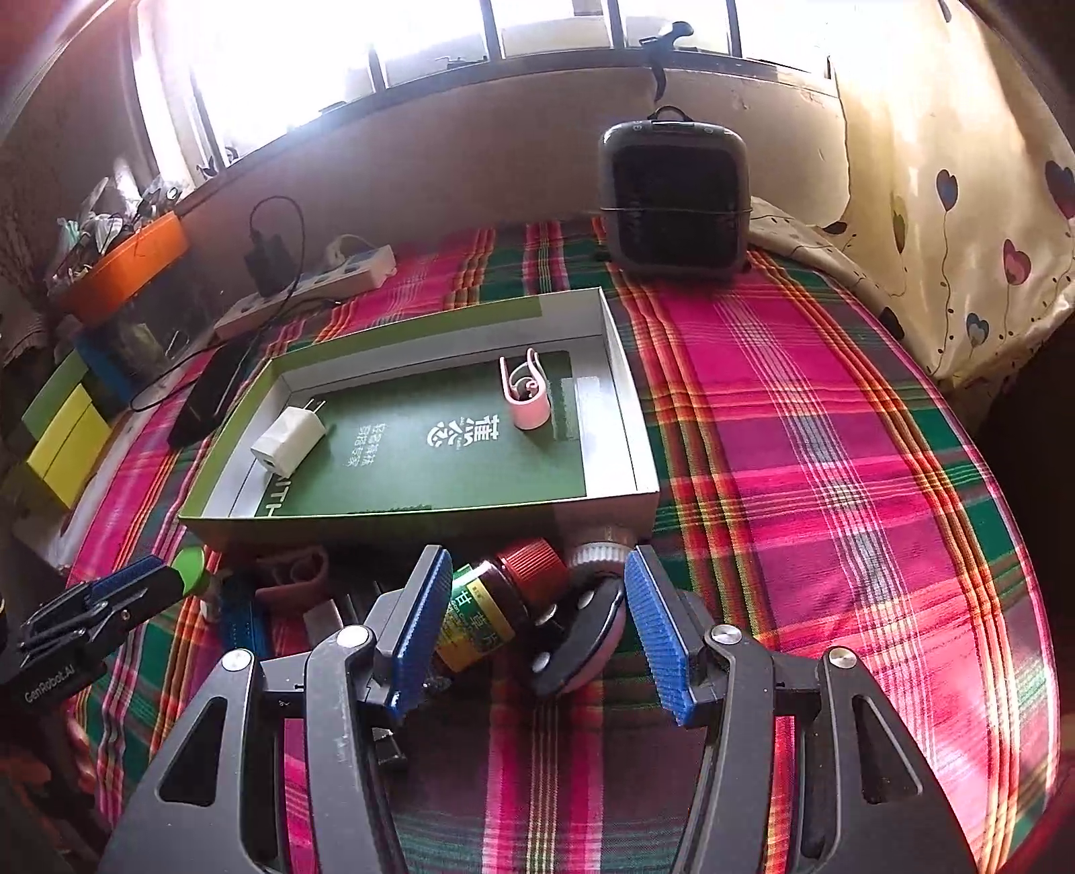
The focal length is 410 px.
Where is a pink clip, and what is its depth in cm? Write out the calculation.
Pixel: (527, 396)
Edge pixels: (504, 397), (547, 384)
Size in pixels = √((547 − 504)² + (397 − 384)²) = 45 px
Real size ≈ 2.4 cm
Depth = focal length × real size / size in pixels = 410 × 2.4 / 45 = 21.9 cm
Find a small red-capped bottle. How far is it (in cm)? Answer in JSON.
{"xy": [494, 604], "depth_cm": 12.5}
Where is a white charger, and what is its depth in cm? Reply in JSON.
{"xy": [289, 440], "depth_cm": 21.3}
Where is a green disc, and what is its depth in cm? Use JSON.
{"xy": [191, 567], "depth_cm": 14.8}
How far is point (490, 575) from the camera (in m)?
0.133
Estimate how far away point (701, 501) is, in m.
0.171
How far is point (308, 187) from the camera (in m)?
0.400
